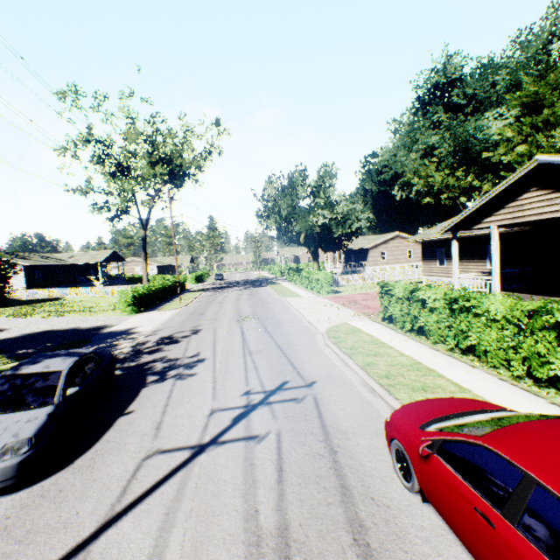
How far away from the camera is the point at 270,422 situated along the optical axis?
6484 mm

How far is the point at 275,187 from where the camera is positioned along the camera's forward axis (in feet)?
108

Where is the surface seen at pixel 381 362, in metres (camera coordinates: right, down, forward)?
(3.33, 2.70, 9.16)

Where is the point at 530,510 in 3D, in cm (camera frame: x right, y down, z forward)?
(228, 210, 255)

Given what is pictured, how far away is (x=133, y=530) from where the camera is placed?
405cm

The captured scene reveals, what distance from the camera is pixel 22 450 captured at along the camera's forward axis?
505 cm

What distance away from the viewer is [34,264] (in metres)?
38.3

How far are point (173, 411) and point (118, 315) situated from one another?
19354 millimetres

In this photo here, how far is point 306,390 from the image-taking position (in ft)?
25.9

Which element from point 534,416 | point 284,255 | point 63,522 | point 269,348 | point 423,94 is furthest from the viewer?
point 284,255

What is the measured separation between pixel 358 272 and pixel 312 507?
50482 millimetres

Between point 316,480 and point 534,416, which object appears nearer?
point 534,416

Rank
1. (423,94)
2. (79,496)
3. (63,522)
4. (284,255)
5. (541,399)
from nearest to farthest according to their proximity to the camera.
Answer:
(63,522), (79,496), (541,399), (423,94), (284,255)

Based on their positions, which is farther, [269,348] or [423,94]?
[423,94]

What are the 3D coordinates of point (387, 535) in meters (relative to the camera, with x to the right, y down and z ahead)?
(1.42, 3.38, 3.71)

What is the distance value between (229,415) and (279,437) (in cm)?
159

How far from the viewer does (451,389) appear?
7090mm

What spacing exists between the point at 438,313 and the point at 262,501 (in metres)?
9.19

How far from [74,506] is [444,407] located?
248 inches

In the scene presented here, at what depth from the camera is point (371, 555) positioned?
3.48 m

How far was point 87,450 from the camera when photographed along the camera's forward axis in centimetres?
600

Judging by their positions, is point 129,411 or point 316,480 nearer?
point 316,480

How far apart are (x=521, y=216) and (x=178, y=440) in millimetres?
14780
